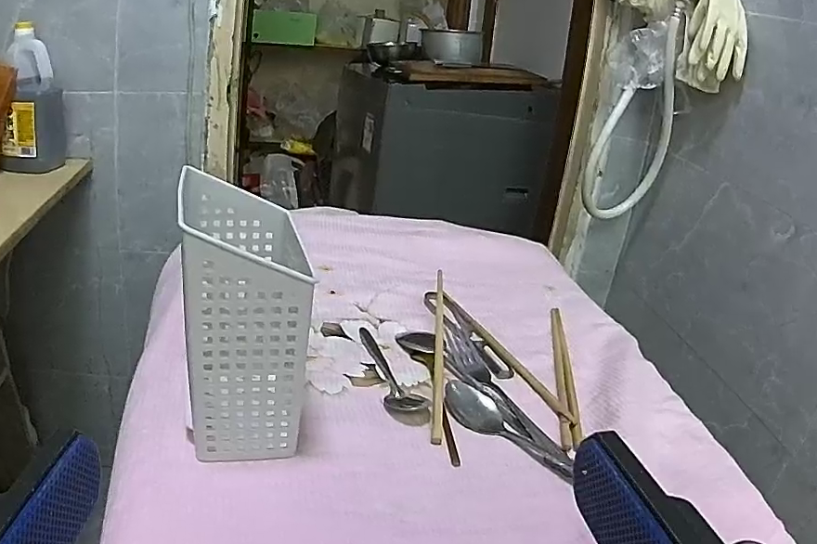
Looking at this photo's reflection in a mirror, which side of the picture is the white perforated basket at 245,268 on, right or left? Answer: right
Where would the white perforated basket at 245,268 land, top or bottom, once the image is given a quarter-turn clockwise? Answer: top
